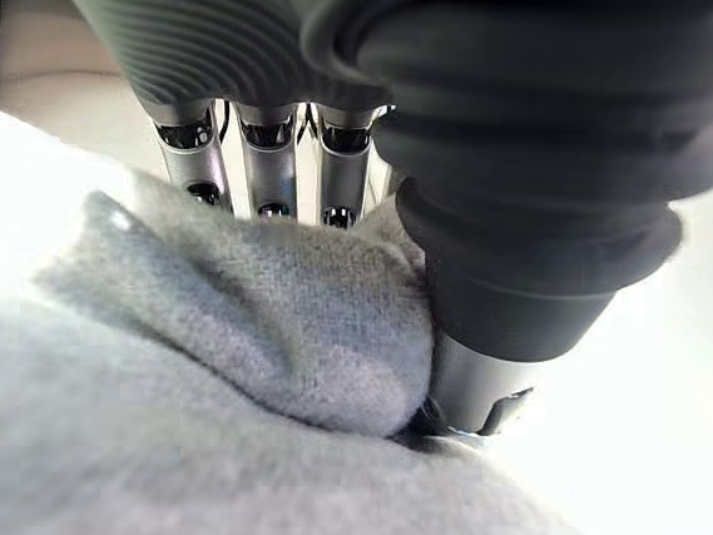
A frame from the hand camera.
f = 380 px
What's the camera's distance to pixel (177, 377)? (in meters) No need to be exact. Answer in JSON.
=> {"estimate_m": 0.07}
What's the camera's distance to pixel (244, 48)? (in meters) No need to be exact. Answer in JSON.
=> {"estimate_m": 0.07}
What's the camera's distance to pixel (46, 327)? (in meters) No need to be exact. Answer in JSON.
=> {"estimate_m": 0.07}
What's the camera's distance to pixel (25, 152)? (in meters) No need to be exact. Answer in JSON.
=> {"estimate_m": 0.08}
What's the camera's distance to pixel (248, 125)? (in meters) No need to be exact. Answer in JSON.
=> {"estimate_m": 0.12}
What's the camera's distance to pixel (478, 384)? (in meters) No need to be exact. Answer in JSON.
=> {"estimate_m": 0.08}
